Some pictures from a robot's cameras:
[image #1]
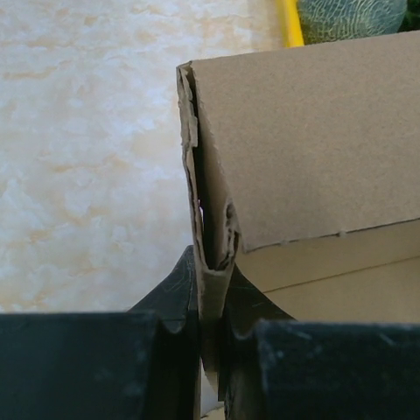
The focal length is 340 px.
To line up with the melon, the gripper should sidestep right.
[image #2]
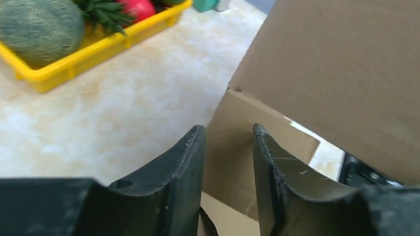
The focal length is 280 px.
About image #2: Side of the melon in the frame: left.
